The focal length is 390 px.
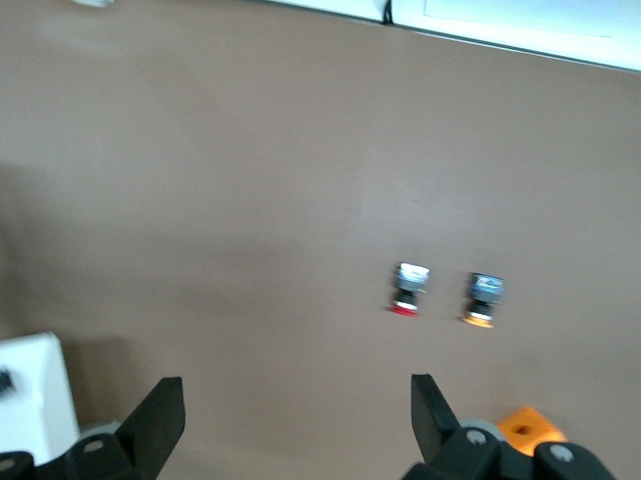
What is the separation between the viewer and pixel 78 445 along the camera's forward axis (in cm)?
10.3

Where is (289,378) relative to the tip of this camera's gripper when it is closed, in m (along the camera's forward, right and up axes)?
(0.440, -0.041, -0.154)

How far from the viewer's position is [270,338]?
0.600 m

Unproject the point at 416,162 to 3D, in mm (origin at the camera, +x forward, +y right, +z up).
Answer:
(590, 142, 121)

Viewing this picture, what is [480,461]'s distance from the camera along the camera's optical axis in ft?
0.308

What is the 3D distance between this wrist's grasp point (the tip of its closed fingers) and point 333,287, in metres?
0.435

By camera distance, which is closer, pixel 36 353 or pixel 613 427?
pixel 36 353

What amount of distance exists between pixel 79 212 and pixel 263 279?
11.73 inches

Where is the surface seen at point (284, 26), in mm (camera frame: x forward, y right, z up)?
(576, -57, 322)

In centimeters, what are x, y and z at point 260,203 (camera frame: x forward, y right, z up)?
(59.0, -9.4, 5.8)

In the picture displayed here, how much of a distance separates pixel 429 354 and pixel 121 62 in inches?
25.49

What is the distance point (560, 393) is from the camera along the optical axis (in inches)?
24.09

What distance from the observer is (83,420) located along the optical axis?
1.963 feet

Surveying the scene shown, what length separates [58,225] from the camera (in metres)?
0.585

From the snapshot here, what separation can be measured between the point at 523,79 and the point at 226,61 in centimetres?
45.0

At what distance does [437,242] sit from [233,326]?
0.339m

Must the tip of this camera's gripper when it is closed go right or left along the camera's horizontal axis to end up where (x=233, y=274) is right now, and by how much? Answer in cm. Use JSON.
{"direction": "left", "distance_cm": 12.6}

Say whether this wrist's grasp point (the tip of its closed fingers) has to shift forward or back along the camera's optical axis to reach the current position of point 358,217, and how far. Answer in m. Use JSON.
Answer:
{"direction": "forward", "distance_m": 0.430}

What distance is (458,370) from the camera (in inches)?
23.94

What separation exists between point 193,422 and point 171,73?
538mm

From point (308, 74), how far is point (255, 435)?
56.5 cm

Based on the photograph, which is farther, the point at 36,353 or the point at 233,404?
the point at 233,404

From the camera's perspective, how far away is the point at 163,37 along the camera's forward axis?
57.4 centimetres

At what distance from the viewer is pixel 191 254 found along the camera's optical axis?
0.592 m
